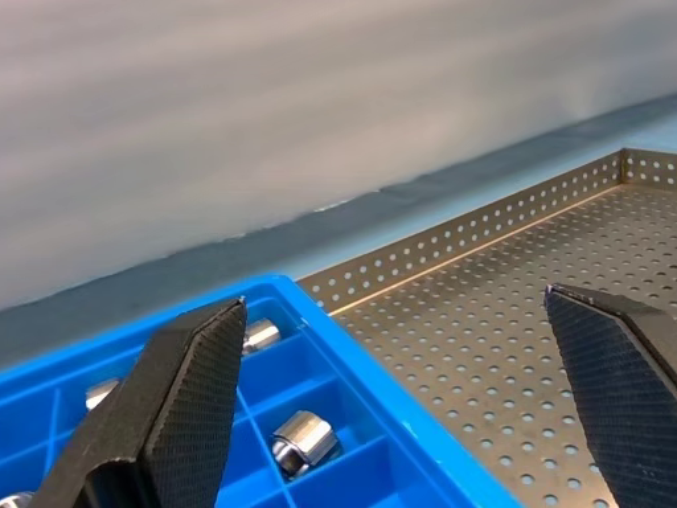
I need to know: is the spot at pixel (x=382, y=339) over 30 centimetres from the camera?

yes

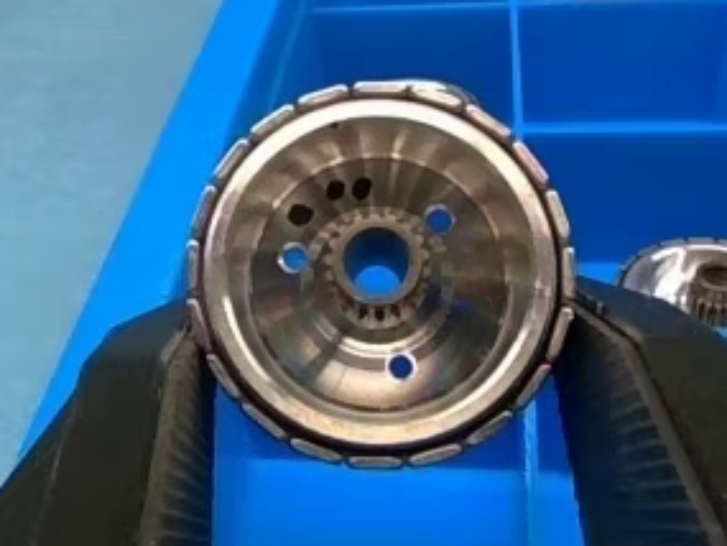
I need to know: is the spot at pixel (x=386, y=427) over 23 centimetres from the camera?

no

